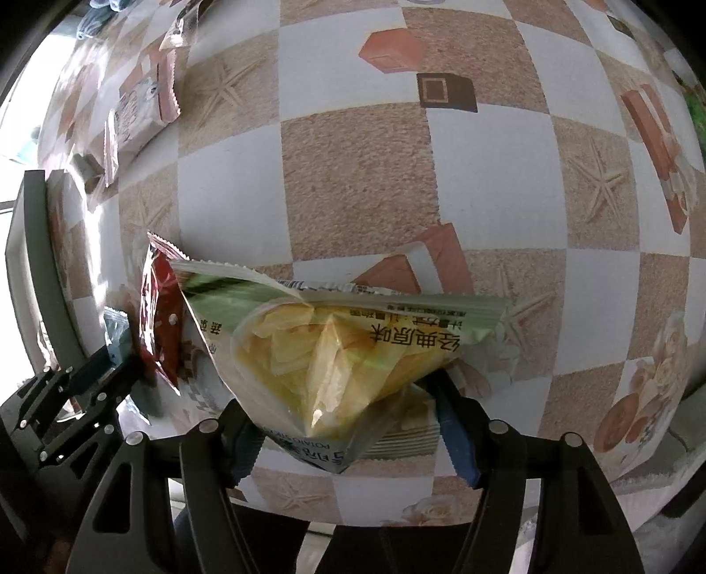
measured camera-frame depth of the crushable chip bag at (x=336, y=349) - 74 mm.
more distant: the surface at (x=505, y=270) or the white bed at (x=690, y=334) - Not in frame.
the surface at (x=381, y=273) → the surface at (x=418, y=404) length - 54 mm.
